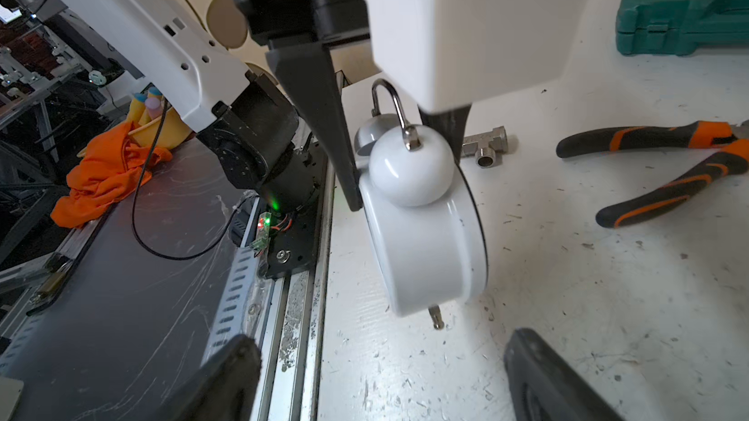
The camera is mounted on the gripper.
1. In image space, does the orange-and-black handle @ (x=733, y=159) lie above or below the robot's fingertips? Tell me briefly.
In the 2D image, the orange-and-black handle @ (x=733, y=159) is above the robot's fingertips.
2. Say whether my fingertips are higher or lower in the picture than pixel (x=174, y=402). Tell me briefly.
In the picture, the fingertips appear higher than pixel (x=174, y=402).
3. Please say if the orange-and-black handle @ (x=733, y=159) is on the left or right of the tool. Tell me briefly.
I'd say right.
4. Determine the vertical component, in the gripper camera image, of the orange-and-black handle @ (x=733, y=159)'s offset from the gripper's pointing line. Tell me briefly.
A correction of 0.2 cm up.
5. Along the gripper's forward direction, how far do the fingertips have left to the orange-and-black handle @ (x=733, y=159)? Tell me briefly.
14.2 cm or so.
